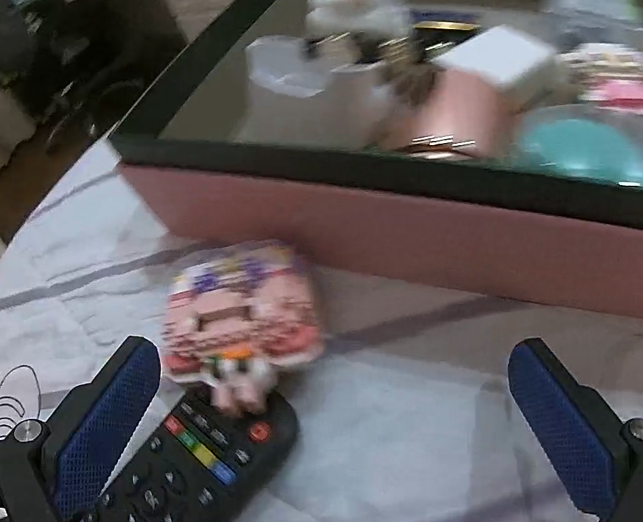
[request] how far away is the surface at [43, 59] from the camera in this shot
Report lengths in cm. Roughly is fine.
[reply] 129 cm.
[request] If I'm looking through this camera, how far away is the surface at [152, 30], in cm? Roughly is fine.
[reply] Maybe 193 cm.
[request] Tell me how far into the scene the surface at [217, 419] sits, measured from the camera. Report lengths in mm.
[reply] Looks like 118 mm.
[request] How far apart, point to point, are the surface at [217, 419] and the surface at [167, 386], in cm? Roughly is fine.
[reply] That's roughly 4 cm.
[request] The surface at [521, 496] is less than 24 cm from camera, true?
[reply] yes
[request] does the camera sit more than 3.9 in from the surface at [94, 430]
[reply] no
